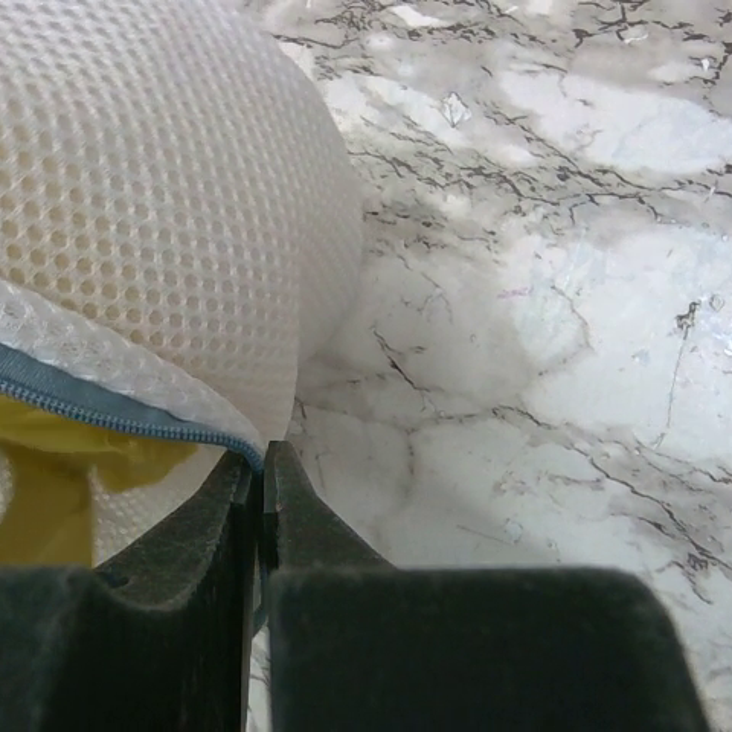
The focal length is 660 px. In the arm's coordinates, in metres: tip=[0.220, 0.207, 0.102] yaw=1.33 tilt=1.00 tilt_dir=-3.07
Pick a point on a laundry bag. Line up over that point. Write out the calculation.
Laundry bag: pixel (96, 197)
Going straight down, the gripper lands at: (383, 434)
Gap right in the picture ≈ -0.012 m
Gap up in the picture ≈ 0.048 m
Picture right, in the arm's axes = (cos(yaw), sin(yaw)) = (cos(1.33), sin(1.33)) = (0.238, 0.971)
Picture up, in the arm's axes = (-sin(yaw), cos(yaw)) = (-0.971, 0.238)
Move = gap right · picture right + gap up · picture up = -0.012 · (0.238, 0.971) + 0.048 · (-0.971, 0.238) = (-0.049, 0.000) m
New position = tip + move = (0.220, 0.207) + (-0.049, 0.000) = (0.171, 0.207) m
Distance to move = √((-0.049)² + 0.000²) = 0.049 m
Already lined up (within 0.02 m)? 0.049 ≥ 0.02, so no
